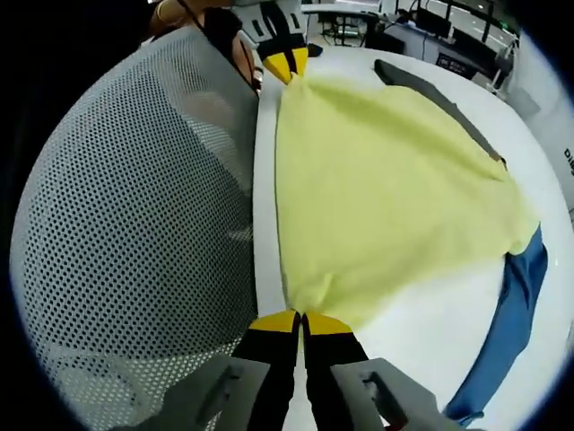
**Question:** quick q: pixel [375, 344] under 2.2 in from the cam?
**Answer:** no

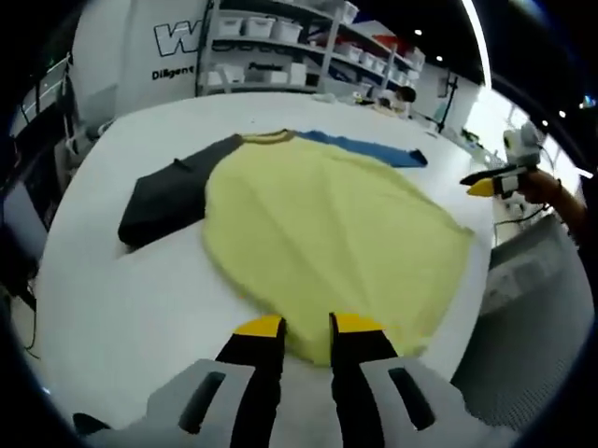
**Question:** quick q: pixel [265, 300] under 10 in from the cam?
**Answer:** yes

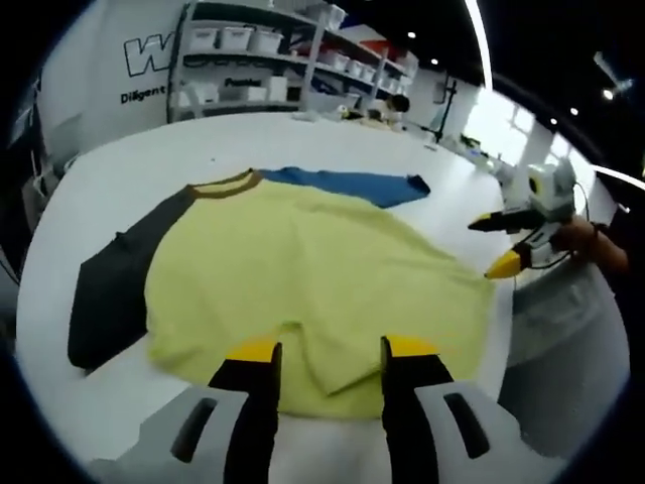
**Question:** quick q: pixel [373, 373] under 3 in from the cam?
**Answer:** no

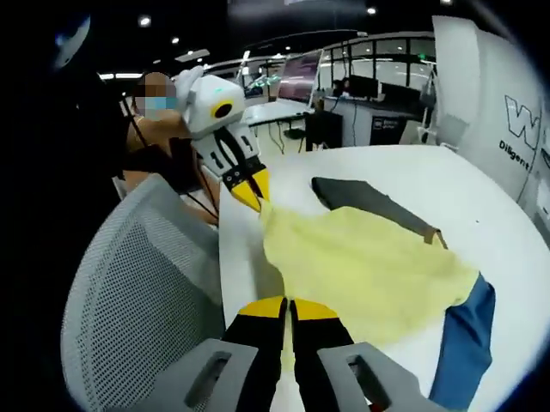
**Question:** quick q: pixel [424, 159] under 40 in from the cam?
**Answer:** yes

